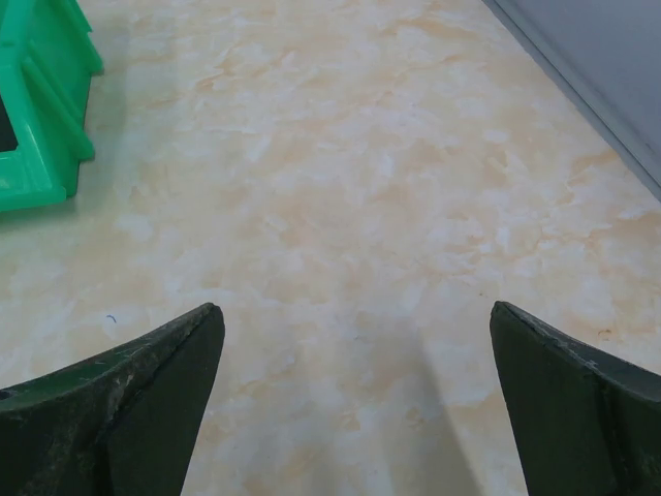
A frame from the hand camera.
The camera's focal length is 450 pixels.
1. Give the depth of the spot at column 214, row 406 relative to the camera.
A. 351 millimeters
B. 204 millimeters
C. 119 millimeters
B
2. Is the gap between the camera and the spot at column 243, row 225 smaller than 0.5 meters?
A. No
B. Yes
B
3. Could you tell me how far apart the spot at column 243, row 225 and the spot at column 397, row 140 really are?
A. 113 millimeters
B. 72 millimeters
A
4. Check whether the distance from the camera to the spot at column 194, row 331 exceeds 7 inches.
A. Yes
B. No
B
